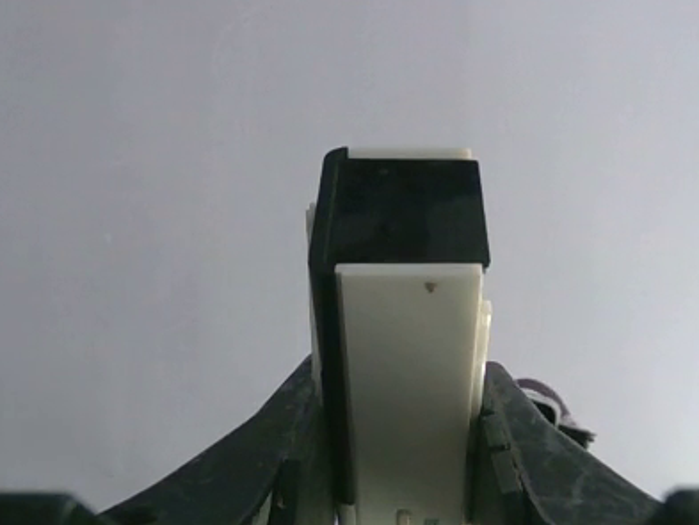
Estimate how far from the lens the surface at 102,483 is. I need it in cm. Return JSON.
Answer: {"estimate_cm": 77.5}
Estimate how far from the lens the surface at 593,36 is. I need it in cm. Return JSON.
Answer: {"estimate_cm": 83.7}
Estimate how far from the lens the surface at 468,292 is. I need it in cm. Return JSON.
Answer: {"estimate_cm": 9.8}
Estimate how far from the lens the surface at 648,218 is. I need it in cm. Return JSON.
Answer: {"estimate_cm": 85.1}
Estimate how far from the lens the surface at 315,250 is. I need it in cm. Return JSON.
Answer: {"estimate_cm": 10.1}
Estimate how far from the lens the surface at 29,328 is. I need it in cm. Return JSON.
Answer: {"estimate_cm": 75.9}
